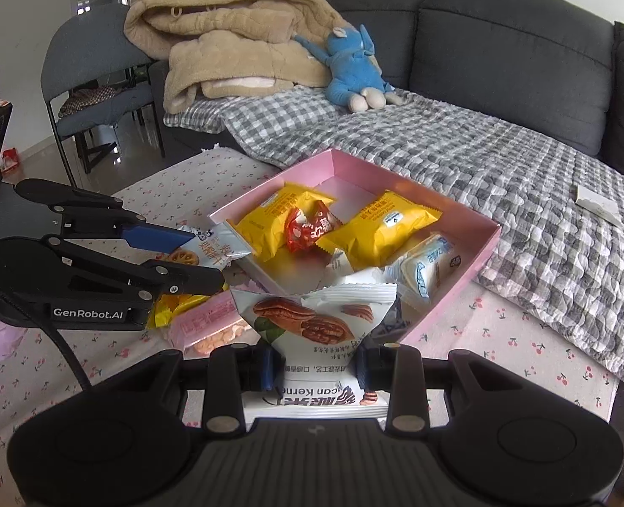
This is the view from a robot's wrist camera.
Query: Could you estimate how far the pecan kernel packet at pixel <318, 323> is from the camera (centimetres)? Leave out the unit.
Result: 11.8
Query: How much distance separates the camera from the point at <167, 43> (centimetres)? Leave out the unit.
Result: 85.7
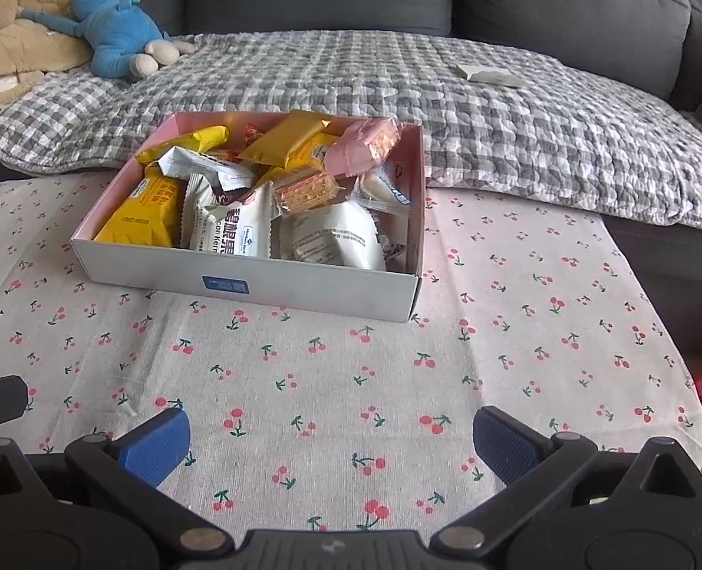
Query: Could you estimate how far the shallow white box at pixel <310, 288> is from the camera (centimetres)? Leave out the unit.
Result: 28.4
Query: How much distance separates the camera from the checked quilt at pixel <452, 84> (centimetres)? Leave out the unit.
Result: 47.4
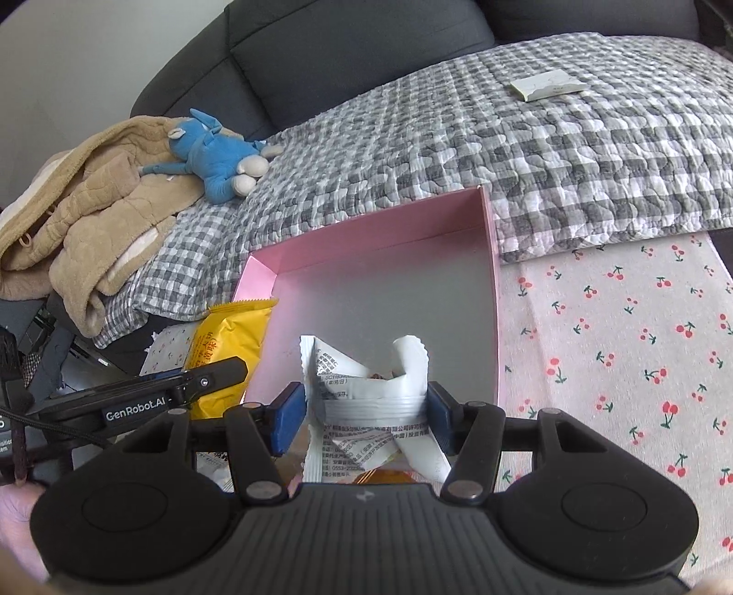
Query: Could you estimate how far the yellow packet at pixel <229, 339> is from the camera (centimetres)? Leave out the unit.
Result: 22.6
Query: How much distance separates the camera from the tan blanket at pixel <92, 206> (centimetres)? Leave out the unit.
Result: 65.5
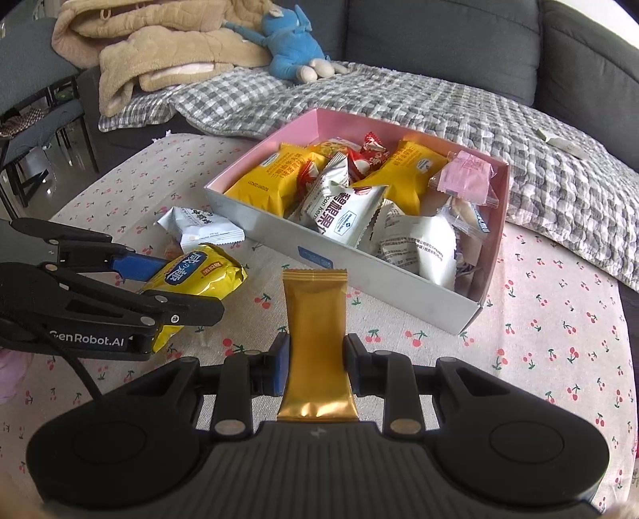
Query: Could you estimate how far the point at <352, 221> is from the camera (centimetres)? Leave out the unit.
Result: 23.1
Query: How much distance separates the camera from the point at <94, 91> (centimetres)? Leave out the unit.
Result: 61.1
